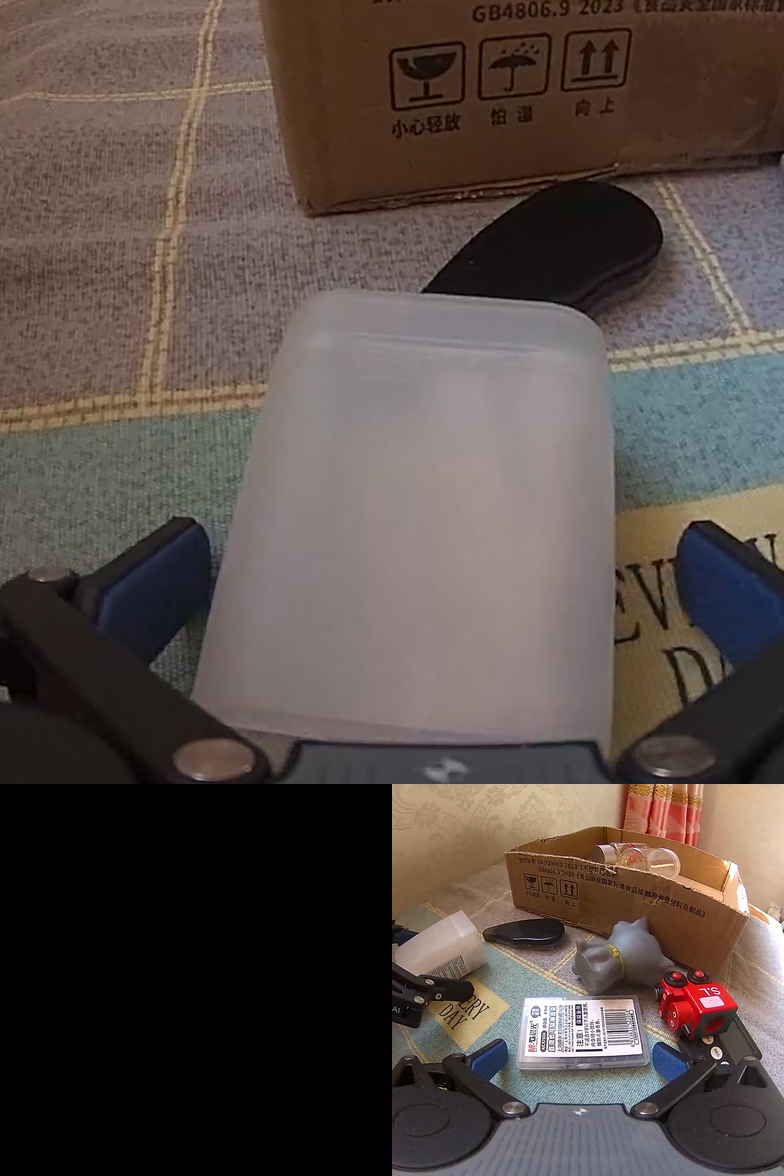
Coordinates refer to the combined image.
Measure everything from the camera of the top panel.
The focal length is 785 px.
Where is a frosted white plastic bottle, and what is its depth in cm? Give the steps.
Location: (422, 522)
Edge pixels: (234, 511), (616, 526)
Apparent size = √((616 − 234)² + (526 − 511)²) = 382 px
True size ≈ 6.0 cm
Distance = focal length × true size ÷ apparent size = 785 × 6.0 ÷ 382 = 12.3 cm
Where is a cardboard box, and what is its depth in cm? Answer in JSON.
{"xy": [622, 82], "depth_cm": 21.5}
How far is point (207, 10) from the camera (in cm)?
32.7
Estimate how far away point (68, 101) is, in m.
0.271
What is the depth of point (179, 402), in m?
0.183
